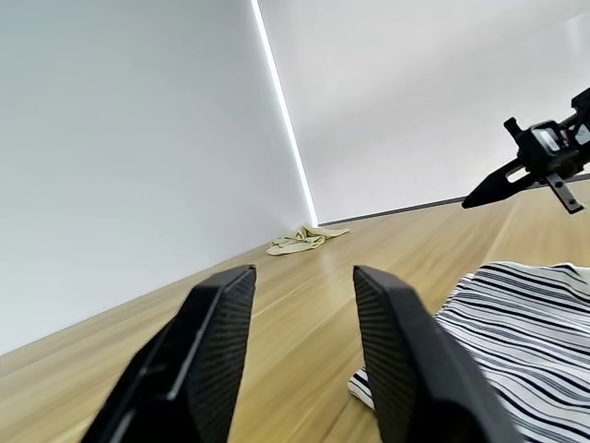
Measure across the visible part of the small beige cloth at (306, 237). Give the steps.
Physical size: about 22.6 cm
Edges: (271, 245), (346, 229)
Size in pixels = sqrt((346 - 271)^2 + (245 - 229)^2) = 77 px
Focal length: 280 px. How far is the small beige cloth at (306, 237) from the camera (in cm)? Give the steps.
Distance = focal length * physical size / size in pixels = 280 * 22.6 / 77 = 82.2 cm
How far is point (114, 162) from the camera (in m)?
0.65
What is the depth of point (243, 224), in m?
0.90
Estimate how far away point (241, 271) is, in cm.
8.7
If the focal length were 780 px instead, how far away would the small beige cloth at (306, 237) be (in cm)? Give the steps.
Distance = focal length * physical size / size in pixels = 780 * 22.6 / 77 = 228.9 cm
